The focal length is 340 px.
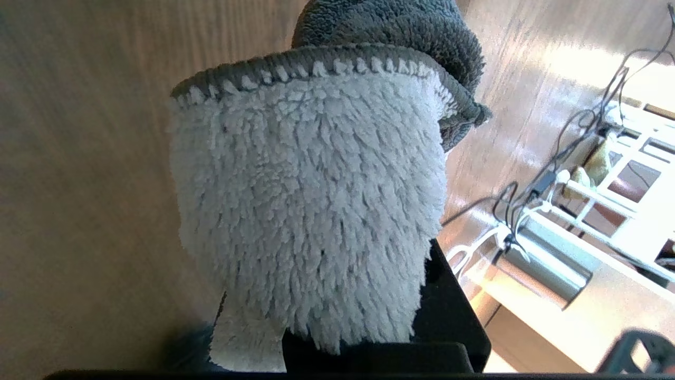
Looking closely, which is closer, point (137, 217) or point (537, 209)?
point (137, 217)

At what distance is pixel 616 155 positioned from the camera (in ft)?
4.338

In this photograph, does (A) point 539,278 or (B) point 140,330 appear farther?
(A) point 539,278

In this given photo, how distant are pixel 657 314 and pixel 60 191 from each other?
5.391ft

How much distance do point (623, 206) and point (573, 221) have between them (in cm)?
16.7

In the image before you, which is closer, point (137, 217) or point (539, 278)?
point (137, 217)

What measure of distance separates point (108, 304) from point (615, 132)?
1.693m

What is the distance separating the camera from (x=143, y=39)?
21.1 cm

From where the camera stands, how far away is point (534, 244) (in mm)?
1334

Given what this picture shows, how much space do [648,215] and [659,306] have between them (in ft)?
1.053

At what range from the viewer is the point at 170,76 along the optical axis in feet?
0.761

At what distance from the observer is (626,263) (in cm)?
121.2

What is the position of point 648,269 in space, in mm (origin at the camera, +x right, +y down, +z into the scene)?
(1091, 261, 1194)

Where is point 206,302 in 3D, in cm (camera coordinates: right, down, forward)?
(-13.7, 11.3, 35.9)

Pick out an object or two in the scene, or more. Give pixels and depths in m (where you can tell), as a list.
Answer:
- fluffy pale cloth [306,211]
- metal cylinder [549,258]: 1.292 m

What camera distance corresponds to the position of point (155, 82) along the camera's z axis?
0.744 ft

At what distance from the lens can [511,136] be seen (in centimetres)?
75.2

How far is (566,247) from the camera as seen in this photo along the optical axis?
4.229 feet
